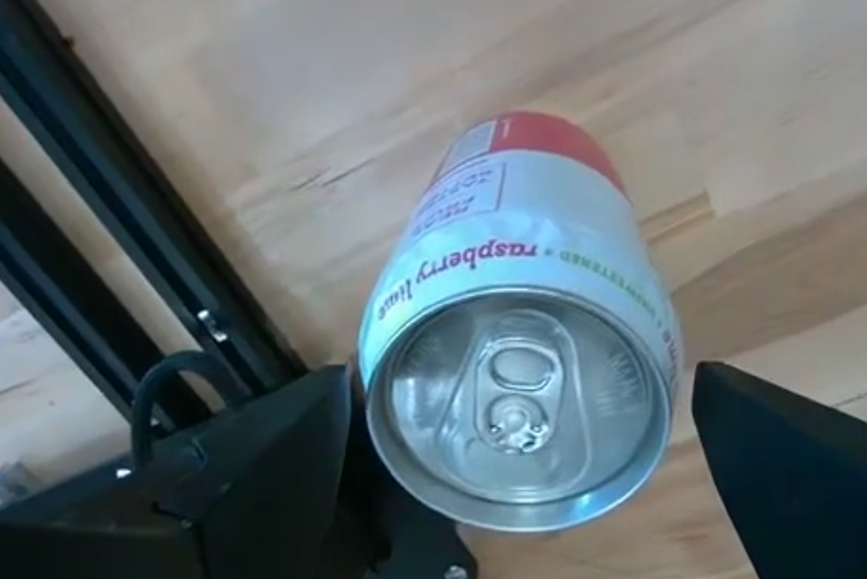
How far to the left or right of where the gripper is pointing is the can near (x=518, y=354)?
Left 0.2 centimetres
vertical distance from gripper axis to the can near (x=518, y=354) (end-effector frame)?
Up 1.1 centimetres
